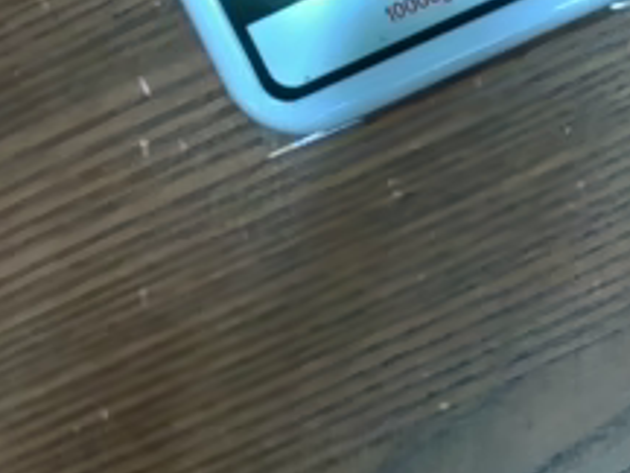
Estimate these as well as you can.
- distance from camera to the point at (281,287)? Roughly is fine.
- 7 in
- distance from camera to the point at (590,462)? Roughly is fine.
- 7 in
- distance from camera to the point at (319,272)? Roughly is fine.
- 7 in
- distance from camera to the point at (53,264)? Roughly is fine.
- 7 in
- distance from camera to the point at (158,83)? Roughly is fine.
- 7 in
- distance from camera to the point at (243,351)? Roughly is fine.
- 7 in
